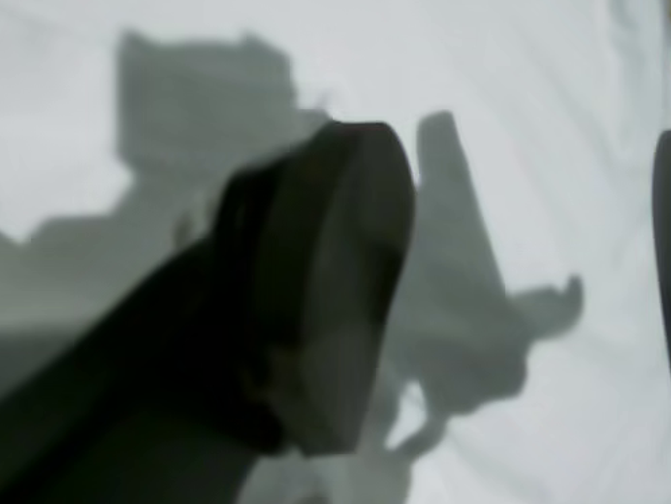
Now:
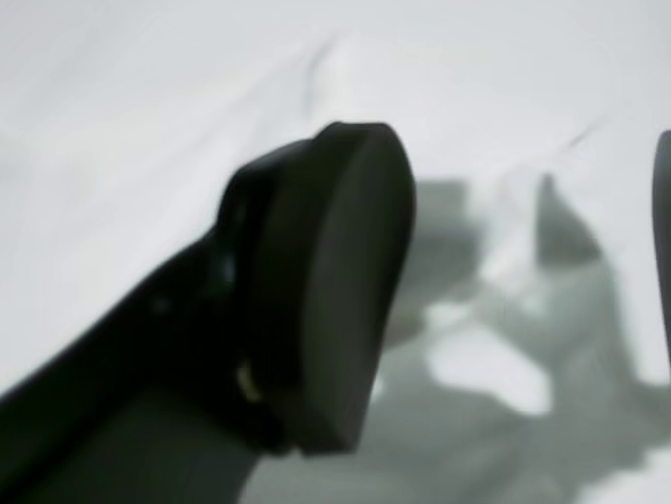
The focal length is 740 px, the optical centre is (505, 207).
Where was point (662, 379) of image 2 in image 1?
hidden
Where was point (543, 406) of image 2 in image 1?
hidden
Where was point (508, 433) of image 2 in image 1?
out of view
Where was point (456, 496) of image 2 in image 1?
out of view
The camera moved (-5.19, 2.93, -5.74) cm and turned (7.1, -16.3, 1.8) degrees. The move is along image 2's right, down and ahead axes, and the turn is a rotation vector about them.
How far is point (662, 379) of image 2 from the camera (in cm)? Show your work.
Match in image 1: hidden, so can't triangulate
Estimated depth ≈ 25.2 cm
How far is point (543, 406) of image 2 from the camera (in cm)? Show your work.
Match in image 1: hidden, so can't triangulate
Estimated depth ≈ 23.9 cm
